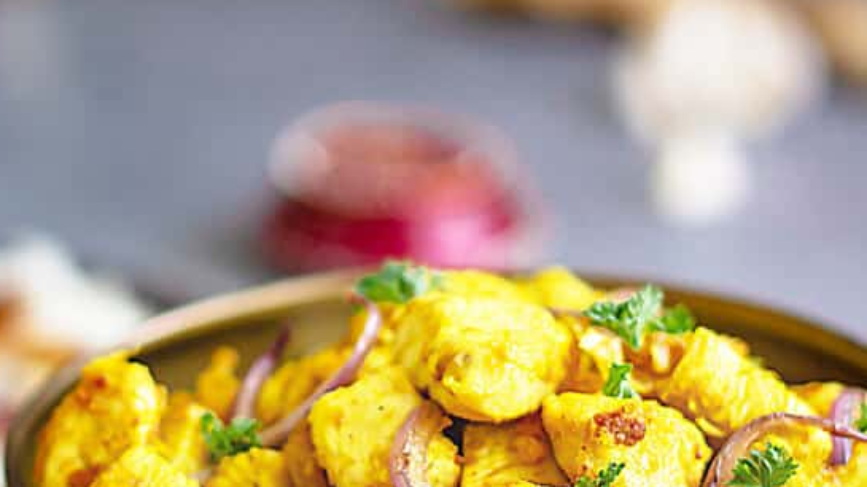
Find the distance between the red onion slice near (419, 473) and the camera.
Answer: 0.635 m.
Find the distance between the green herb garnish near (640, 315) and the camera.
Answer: 0.656 m.
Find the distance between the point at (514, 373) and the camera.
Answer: 0.635 m.
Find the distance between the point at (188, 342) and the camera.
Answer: 0.729 m.
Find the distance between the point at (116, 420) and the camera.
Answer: 0.661 m.
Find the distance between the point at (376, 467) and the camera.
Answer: 0.633 m.
